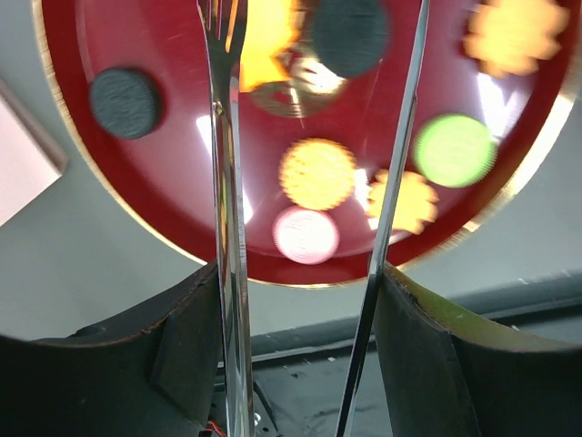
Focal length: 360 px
Would a ruler show the round orange cookie at [318, 167] as wider than 5 inches? -> no
I'm wondering how far the red plate at [158, 173] is from the round orange cookie at [318, 167]. Use inches. -> The distance is about 4.7 inches.
I'd like the distance from the camera to the red plate at [158, 173]. Use inches. -> 10.3 inches or so.
